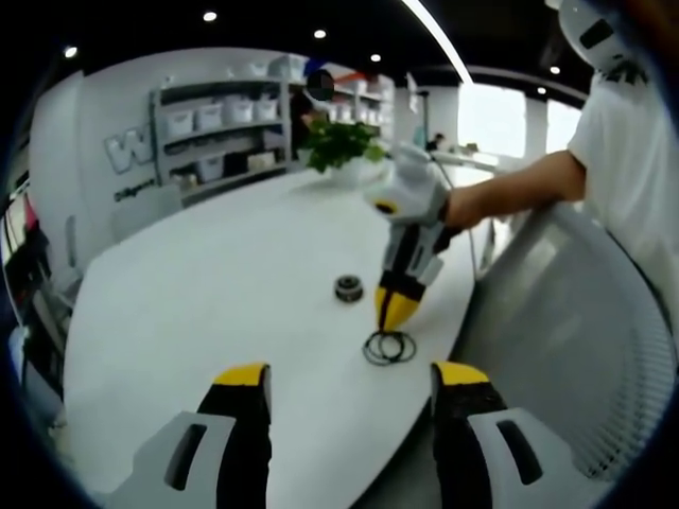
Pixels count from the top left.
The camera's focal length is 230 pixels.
I need the actual distance from pixel [333, 305] to pixel [433, 267], not the on-screen one.
Answer: Pixel [433, 267] lies at a distance from pixel [333, 305] of about 0.5 feet.
is pixel [433, 267] more distant from the lens than pixel [335, 98]
(Y/N)
Answer: N
I'd like the distance from the camera to pixel [248, 148].
Answer: From the lens, pixel [248, 148] is about 7.9 feet away.
At what distance from the camera does pixel [333, 305] appear?
Answer: The camera's distance to pixel [333, 305] comes out to 1.0 feet.
Estimate, in the real 3D scene, the distance from pixel [169, 301] to pixel [335, 98].
Answer: The direct distance between pixel [169, 301] and pixel [335, 98] works out to 12.0 feet.
What's the length of the vector from pixel [248, 148] to pixel [177, 141]?
Answer: distance from pixel [248, 148] to pixel [177, 141] is roughly 3.5 feet
So how far away from us is pixel [177, 141] in this picture?
Answer: The camera sees pixel [177, 141] at a depth of 4.7 feet.
Is pixel [336, 73] nearer to the camera than pixel [169, 301], or the other way round?
Answer: Of pixel [169, 301] and pixel [336, 73], the lower depth value goes to pixel [169, 301].
